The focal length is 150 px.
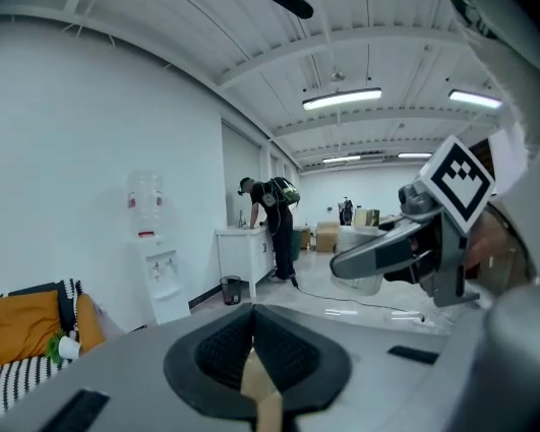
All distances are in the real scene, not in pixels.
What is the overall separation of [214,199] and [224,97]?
1.61 metres

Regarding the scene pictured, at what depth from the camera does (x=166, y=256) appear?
37.09 inches

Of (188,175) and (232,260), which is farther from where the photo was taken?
(232,260)

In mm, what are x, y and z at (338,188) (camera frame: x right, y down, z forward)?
(2399, -982, 5257)

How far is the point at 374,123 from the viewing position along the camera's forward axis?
10.674ft

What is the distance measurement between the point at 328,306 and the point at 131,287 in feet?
6.34

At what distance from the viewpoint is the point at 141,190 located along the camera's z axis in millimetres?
859

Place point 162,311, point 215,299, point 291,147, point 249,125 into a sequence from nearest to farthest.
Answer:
point 162,311
point 215,299
point 249,125
point 291,147

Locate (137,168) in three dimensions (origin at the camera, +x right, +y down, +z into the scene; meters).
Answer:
(-1.130, -0.445, 1.037)

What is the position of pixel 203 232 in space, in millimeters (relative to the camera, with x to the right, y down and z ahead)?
(-784, 188, 1712)

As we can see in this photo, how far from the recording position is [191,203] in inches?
62.10

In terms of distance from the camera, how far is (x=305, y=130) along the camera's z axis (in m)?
3.36

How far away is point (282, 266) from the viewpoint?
2104 mm

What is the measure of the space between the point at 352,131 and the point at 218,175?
153.08 inches

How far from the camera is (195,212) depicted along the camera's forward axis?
162.7 cm

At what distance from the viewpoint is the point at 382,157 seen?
4737 millimetres

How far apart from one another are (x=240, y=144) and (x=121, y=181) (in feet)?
7.70

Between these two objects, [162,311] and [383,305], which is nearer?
[162,311]

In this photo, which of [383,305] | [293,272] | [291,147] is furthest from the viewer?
[291,147]

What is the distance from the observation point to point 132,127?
0.96 m

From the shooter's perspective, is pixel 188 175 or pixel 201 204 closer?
pixel 188 175

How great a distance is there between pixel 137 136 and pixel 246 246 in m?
1.59

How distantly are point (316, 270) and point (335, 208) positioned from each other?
11.145ft
